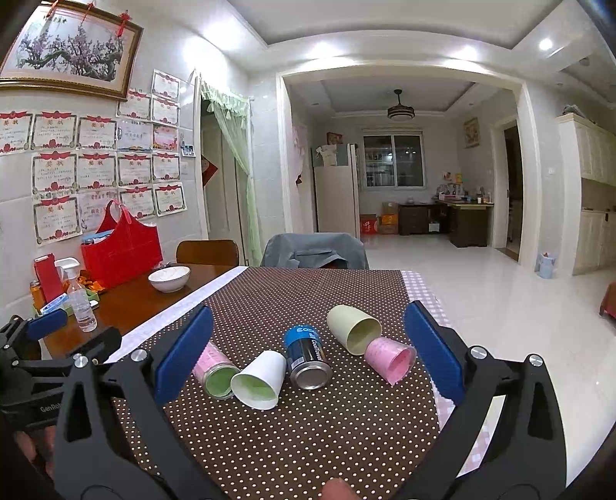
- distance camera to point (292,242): 1.18 meters.
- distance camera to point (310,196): 3.75 meters.
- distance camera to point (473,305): 1.70 meters.
